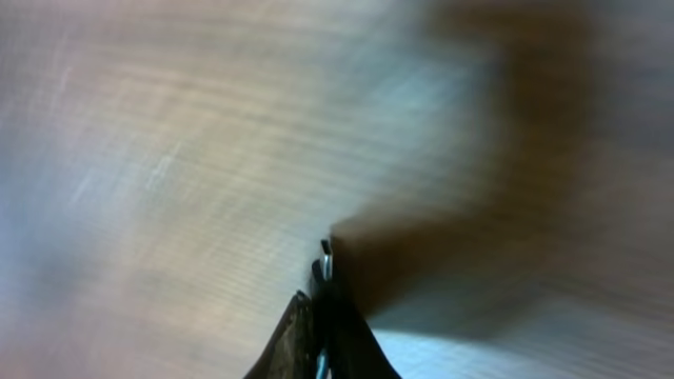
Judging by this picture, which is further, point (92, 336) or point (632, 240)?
point (92, 336)

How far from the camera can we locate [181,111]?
0.322ft

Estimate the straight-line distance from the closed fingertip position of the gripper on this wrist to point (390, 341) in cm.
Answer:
2.0

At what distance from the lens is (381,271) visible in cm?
9.1

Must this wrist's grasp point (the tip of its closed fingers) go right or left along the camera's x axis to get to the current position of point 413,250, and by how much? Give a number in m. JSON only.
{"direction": "right", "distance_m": 0.020}

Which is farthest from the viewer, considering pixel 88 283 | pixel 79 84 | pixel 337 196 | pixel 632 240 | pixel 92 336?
pixel 92 336

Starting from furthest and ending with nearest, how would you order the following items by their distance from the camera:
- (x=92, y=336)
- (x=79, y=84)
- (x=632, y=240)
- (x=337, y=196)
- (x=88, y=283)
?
(x=92, y=336), (x=88, y=283), (x=79, y=84), (x=337, y=196), (x=632, y=240)

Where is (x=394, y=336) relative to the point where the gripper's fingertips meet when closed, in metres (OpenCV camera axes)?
(0.017, 0.008, 0.003)

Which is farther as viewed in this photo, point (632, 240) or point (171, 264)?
point (171, 264)

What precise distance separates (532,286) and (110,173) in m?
0.137

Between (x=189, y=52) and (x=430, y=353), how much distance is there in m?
0.105

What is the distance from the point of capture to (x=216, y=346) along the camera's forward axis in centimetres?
13.8

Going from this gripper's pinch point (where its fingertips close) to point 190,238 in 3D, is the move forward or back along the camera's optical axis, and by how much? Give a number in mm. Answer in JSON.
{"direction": "forward", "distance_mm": 24}

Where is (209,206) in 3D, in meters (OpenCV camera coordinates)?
(-0.040, 0.006, 0.109)

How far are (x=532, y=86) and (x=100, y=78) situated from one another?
0.392 ft

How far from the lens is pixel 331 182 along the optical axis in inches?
3.43

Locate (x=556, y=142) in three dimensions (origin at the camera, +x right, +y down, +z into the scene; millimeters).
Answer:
(42, -8, 64)

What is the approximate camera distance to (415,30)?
0.217 ft

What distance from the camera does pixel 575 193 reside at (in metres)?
0.065

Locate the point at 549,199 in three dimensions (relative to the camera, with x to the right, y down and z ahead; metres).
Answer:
(0.043, 0.002, 0.068)

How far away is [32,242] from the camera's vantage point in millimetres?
171

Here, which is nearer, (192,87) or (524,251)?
(524,251)

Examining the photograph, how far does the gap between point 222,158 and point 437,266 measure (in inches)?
2.58

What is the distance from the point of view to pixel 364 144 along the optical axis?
0.261 feet

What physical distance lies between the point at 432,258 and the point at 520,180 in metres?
0.027

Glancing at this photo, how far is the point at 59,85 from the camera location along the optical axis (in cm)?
11.6

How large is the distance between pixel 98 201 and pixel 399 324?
12.2 centimetres
